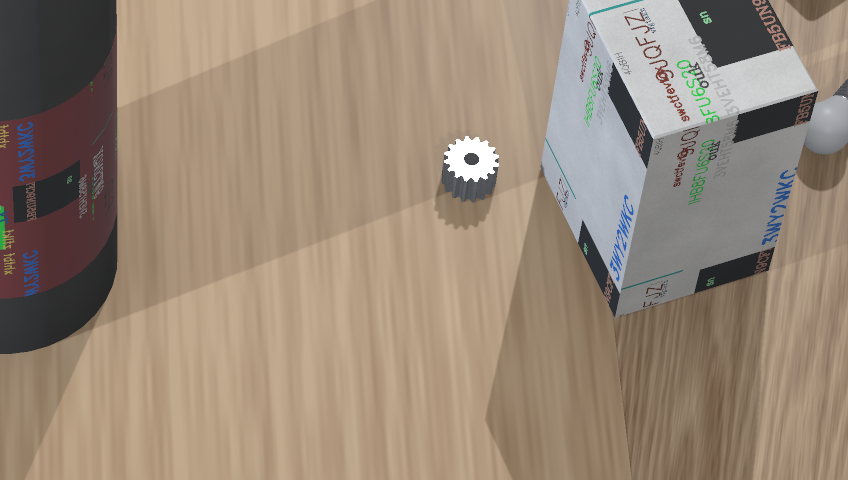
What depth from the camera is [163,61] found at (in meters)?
1.448

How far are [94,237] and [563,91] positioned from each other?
191 millimetres

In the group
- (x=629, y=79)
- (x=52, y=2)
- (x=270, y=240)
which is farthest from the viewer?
(x=270, y=240)

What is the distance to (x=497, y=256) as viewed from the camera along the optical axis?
1.408m

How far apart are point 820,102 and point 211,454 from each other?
291 millimetres

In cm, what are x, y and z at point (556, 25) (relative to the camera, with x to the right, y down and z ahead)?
(5.5, -8.9, 147.2)

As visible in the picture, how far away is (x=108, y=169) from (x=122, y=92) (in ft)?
0.422

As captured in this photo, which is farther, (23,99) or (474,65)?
(474,65)

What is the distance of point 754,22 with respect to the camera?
1.324 metres

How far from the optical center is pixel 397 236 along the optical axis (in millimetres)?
1410

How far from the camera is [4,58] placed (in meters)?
1.208

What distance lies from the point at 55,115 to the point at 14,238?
72 millimetres

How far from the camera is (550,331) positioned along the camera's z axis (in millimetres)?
1390

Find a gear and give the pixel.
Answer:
(470,169)

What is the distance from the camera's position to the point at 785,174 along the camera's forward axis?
1.353 meters

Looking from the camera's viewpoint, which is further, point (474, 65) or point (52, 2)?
point (474, 65)

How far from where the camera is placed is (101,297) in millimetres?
1377

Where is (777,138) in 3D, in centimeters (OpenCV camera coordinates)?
(13.2, -3.8, 132.7)
